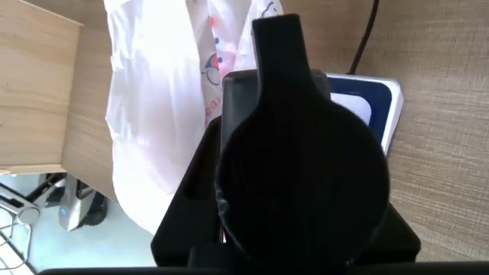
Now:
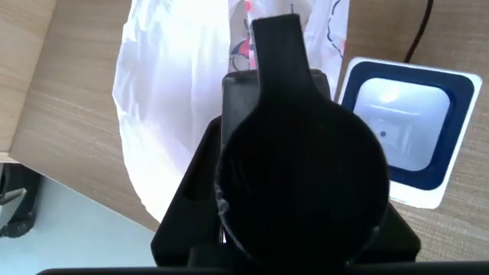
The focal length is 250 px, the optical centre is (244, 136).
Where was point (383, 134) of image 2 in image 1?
hidden
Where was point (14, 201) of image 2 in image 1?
[88, 196]
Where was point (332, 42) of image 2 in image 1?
hidden
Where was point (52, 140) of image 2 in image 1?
[86, 154]
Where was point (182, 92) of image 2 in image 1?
[165, 109]
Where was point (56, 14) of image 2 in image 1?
[81, 46]
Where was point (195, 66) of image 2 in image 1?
[174, 84]
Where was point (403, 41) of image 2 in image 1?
[360, 37]
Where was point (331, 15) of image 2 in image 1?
hidden
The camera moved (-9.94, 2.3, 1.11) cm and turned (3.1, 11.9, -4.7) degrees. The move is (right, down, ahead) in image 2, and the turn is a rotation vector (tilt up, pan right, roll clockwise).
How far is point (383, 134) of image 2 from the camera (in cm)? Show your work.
Match in image 1: hidden, so can't triangulate
Depth by eye ~ 20.0 cm
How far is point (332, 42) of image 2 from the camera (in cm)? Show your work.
Match in image 1: hidden, so can't triangulate
Depth by eye ~ 21.4 cm
